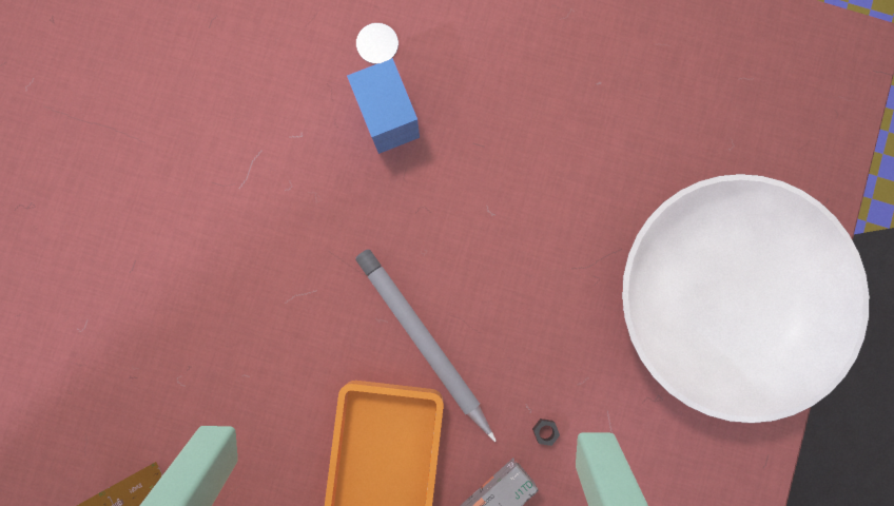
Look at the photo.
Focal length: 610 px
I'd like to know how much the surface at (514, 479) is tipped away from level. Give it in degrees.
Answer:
about 1 deg
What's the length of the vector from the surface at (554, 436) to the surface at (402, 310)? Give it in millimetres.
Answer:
about 110 millimeters
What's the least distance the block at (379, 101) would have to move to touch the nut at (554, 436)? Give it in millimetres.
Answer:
about 177 millimeters
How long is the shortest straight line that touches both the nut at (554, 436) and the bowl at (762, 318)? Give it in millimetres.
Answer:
about 60 millimeters
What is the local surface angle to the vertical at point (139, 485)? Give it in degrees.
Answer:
about 0 deg
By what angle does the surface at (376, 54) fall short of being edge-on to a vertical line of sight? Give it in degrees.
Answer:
about 90 deg
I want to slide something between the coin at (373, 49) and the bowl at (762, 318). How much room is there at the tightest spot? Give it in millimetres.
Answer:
about 175 millimeters
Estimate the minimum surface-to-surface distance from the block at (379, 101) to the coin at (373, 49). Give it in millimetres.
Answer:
about 14 millimeters
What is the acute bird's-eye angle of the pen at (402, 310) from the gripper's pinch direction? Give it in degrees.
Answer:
about 53 deg
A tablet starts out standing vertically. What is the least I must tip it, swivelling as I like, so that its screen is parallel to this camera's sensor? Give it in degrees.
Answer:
about 85 deg
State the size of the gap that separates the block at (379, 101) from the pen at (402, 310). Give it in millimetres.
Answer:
about 57 millimeters
